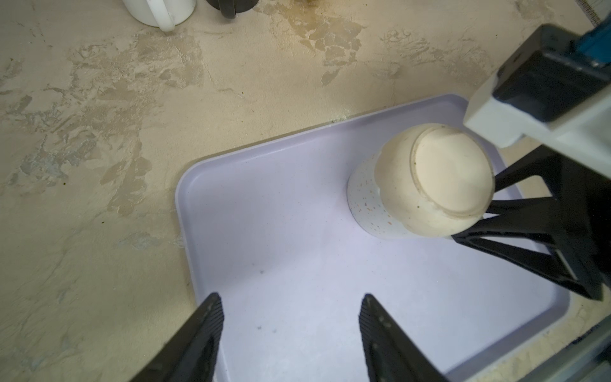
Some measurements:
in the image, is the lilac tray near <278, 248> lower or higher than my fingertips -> Higher
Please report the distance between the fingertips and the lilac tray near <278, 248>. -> 12.6 cm
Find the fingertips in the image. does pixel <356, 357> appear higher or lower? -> Lower
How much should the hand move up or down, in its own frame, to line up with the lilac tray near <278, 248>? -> 6.5 cm down
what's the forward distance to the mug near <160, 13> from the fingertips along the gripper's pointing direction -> 20.6 cm
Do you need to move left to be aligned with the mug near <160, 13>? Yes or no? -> Yes
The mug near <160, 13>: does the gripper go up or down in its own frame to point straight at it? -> Up
